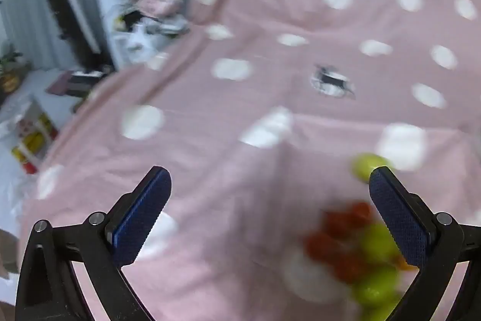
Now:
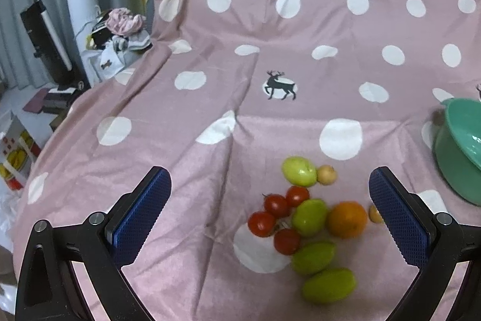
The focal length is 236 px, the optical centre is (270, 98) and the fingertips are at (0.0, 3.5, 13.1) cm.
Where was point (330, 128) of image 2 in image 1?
[388, 133]
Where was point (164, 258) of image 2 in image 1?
[200, 284]
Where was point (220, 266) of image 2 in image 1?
[268, 296]
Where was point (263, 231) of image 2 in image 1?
[319, 254]
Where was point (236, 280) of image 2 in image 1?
[286, 312]
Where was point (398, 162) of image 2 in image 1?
[460, 177]
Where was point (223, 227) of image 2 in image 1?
[274, 250]
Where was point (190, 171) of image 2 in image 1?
[232, 178]
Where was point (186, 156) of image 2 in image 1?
[227, 159]
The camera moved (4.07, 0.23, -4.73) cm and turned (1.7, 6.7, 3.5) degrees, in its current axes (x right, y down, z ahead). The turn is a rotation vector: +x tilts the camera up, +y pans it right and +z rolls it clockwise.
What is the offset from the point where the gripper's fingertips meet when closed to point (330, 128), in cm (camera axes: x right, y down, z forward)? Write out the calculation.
In image 1: (388, 133)
Lens distortion: too large to triangulate
Depth by eye ≈ 34.6 cm
Right of the camera ≈ 9.0 cm
Down from the camera ≈ 4.5 cm
Offset = (right, down, depth) − fingertips = (9.0, 4.5, 34.6) − (0.0, 3.5, 13.1) = (9.0, 1.0, 21.5) cm
Would closing now pinch that exact spot? no
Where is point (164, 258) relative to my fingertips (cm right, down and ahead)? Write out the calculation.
In image 1: (200, 284)
Lens distortion: too large to triangulate
Depth by eye ≈ 17.3 cm
Right of the camera ≈ -10.3 cm
Down from the camera ≈ 15.5 cm
Offset = (right, down, depth) − fingertips = (-10.3, 15.5, 17.3) − (0.0, 3.5, 13.1) = (-10.3, 12.0, 4.2) cm
Would closing now pinch that exact spot? no
